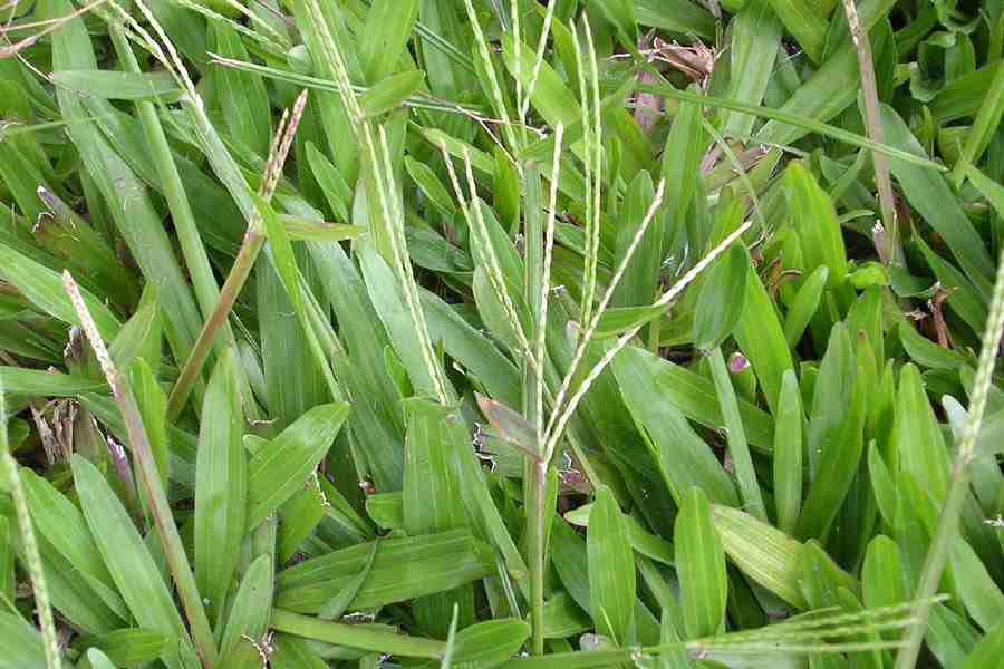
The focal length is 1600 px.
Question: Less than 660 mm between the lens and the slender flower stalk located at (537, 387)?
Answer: yes

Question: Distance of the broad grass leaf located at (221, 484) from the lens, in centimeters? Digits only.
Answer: 34.4

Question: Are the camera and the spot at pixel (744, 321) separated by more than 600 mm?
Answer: no

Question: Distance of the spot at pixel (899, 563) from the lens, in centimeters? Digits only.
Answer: 31.8

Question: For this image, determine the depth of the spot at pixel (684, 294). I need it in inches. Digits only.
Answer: 14.9

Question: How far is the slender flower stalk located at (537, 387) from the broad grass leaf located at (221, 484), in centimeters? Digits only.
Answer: 8.7

